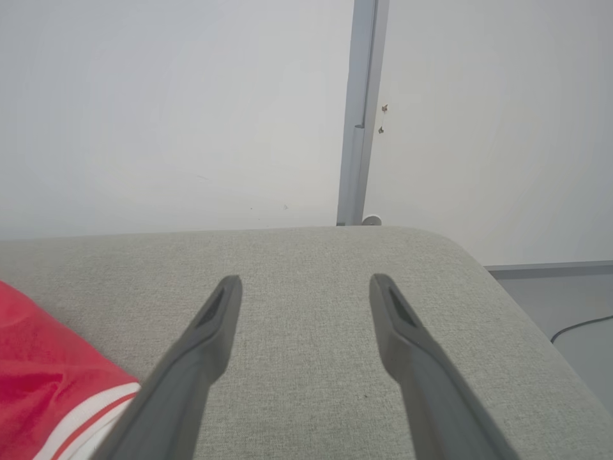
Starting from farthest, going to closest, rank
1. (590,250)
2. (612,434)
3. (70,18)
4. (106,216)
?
(590,250) > (106,216) > (70,18) > (612,434)

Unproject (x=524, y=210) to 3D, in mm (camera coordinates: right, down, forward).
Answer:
(497, -44, 721)

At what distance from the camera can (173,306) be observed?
0.946 ft

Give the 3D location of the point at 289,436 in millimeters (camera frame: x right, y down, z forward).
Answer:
(-11, 132, 198)

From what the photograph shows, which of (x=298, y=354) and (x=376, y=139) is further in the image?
(x=376, y=139)

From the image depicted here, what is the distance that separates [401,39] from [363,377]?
51.9cm

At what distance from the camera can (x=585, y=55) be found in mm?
571

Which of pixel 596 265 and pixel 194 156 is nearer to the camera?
pixel 194 156

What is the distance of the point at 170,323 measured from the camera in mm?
270

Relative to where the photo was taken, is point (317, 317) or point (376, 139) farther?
point (376, 139)

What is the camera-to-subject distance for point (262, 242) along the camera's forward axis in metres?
0.394

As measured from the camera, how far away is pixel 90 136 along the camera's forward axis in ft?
1.566

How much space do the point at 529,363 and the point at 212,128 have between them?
0.501 metres

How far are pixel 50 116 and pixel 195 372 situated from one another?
567mm

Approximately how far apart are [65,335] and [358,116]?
0.512 metres

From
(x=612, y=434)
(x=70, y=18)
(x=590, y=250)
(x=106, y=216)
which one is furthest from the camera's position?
(x=590, y=250)

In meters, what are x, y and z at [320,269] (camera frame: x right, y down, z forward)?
(0.015, 0.044, 0.349)

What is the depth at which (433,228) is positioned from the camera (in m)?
0.712

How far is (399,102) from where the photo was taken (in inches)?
22.11

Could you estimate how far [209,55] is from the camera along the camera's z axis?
455 mm

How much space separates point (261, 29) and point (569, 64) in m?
0.571

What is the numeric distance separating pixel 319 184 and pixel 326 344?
368mm

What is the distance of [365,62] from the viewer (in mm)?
513
